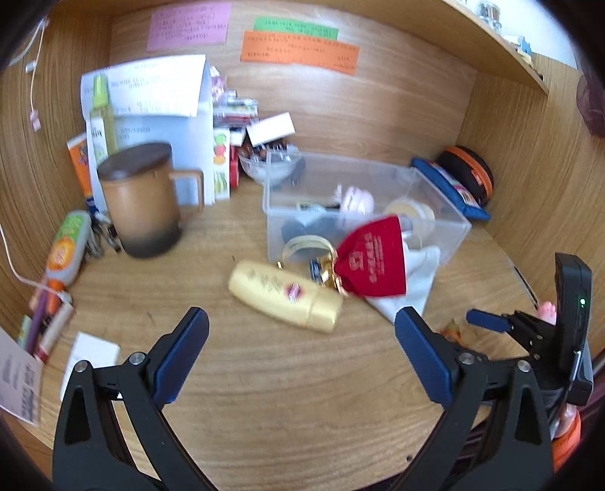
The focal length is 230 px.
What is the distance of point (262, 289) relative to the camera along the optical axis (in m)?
0.201

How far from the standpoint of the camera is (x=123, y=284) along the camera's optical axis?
198mm

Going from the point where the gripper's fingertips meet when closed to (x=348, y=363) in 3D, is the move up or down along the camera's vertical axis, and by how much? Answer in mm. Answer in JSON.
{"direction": "down", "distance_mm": 70}

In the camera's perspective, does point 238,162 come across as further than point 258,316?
Yes

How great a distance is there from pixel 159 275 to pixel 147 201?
8.1 centimetres

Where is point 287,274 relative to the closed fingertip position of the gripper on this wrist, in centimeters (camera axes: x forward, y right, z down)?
(8.7, -1.4, -0.6)

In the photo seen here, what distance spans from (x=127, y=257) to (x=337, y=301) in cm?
25.0

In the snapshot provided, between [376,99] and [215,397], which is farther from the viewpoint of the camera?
[376,99]

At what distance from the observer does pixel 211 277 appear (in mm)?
232

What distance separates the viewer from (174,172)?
208 millimetres

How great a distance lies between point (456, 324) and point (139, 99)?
0.463 meters

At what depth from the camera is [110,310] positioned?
17.1 cm

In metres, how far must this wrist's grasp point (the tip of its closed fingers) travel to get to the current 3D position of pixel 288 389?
0.086

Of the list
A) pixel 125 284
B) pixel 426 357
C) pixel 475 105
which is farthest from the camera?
pixel 475 105

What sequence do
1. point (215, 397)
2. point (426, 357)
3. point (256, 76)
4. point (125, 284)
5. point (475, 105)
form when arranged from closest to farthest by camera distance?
1. point (426, 357)
2. point (215, 397)
3. point (125, 284)
4. point (256, 76)
5. point (475, 105)

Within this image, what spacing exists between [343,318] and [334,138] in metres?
0.360

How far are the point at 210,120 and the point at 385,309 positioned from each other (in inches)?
11.94

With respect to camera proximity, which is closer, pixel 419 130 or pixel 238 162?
pixel 238 162

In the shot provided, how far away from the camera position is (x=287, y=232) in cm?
23.0

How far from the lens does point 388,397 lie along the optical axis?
157 mm

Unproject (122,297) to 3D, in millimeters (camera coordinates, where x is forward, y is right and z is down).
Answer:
(187, -191, 56)

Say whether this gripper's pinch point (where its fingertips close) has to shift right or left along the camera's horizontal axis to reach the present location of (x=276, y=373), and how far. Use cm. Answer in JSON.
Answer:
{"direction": "left", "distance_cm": 2.1}

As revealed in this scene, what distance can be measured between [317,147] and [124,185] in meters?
0.366

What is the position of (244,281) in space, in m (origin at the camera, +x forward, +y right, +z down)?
(0.204, -0.053, 0.034)

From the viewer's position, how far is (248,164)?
0.345 meters

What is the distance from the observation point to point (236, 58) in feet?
0.957

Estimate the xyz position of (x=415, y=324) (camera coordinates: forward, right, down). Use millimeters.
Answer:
(89, 50, 36)
